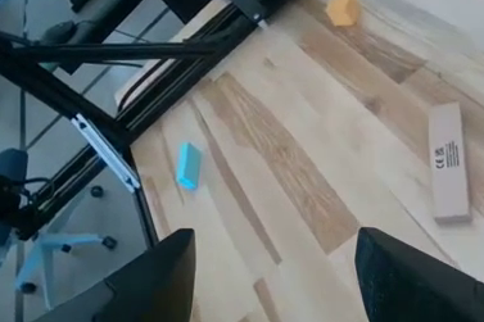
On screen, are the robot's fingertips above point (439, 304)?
yes
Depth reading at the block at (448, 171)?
0.382m
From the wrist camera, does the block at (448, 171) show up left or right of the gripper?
right
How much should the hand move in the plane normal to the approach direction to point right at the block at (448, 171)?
right by 0.183m, down by 0.073m
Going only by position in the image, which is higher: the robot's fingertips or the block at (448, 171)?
the block at (448, 171)
